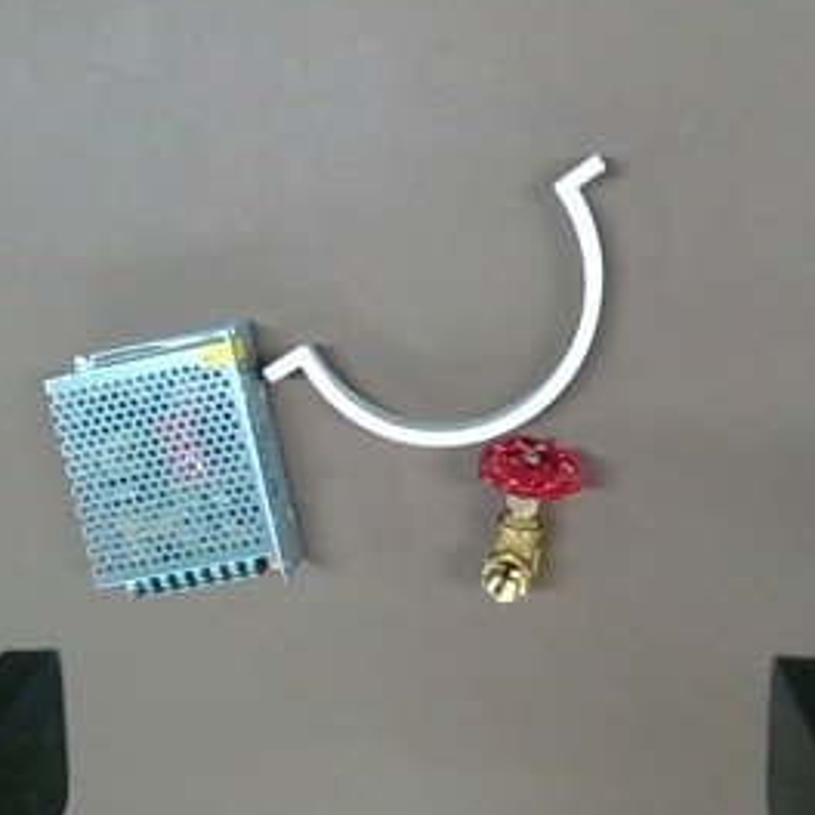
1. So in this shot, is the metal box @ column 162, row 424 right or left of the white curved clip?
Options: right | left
left
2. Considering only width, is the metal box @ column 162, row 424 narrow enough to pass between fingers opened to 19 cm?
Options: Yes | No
Yes
